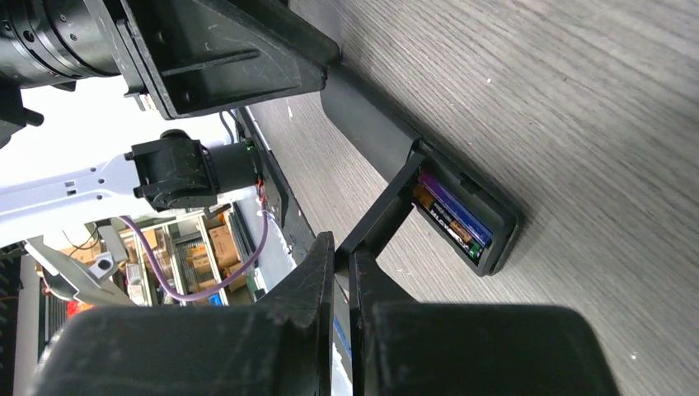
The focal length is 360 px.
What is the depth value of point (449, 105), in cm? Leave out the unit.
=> 14.6
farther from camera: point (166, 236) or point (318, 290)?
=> point (166, 236)
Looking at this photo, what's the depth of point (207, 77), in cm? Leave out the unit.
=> 18.3
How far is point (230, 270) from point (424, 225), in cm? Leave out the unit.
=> 401.3
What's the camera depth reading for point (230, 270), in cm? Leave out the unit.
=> 388.4
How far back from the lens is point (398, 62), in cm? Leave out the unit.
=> 16.8
